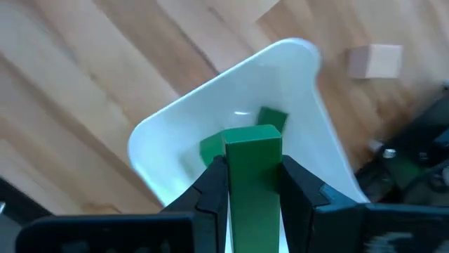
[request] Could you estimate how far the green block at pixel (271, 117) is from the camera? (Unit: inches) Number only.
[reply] 8.8
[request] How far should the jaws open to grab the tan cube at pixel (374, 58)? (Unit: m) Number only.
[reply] 0.029
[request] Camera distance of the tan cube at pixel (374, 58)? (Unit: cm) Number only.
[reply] 20.4
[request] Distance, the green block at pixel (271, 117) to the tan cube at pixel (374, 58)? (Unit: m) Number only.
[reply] 0.106
